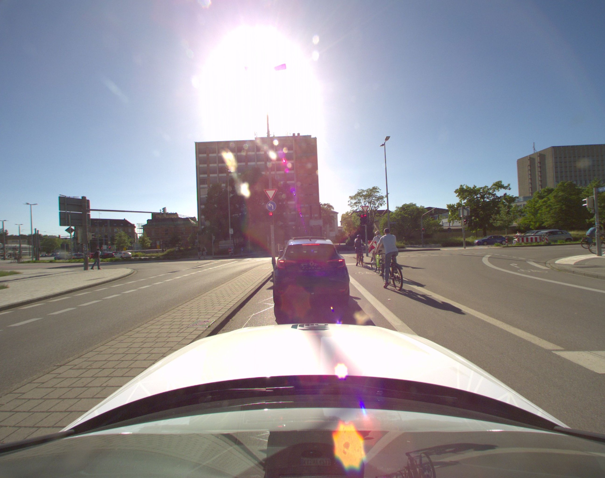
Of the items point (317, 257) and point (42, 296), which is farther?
point (42, 296)

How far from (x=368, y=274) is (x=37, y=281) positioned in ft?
58.9

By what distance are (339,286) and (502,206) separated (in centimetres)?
5080

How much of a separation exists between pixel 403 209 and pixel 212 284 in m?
43.3

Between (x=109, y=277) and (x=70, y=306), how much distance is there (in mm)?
7655

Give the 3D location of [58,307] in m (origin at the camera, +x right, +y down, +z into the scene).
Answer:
(-6.79, 1.88, 6.20)

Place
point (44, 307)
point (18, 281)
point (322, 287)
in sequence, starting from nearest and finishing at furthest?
point (322, 287), point (44, 307), point (18, 281)

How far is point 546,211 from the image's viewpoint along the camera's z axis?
48.4m

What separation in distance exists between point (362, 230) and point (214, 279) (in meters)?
33.9

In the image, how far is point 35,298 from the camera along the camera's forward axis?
23.7ft

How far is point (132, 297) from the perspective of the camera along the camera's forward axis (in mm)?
6833

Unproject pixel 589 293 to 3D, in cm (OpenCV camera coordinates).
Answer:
(722, 141, 578)

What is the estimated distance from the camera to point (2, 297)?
800 centimetres

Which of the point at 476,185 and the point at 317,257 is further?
the point at 476,185

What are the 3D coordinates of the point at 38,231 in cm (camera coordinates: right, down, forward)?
(-6381, -147, 5382)

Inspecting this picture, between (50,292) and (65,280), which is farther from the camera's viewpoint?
(65,280)

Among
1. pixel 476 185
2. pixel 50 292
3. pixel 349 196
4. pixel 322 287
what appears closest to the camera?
pixel 322 287

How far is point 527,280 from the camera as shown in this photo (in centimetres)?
761

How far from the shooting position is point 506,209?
36.1 metres

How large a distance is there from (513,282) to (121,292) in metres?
13.2

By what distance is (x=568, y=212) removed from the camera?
44820 mm

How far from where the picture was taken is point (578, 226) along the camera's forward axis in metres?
46.3

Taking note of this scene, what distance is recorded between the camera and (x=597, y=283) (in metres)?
6.82
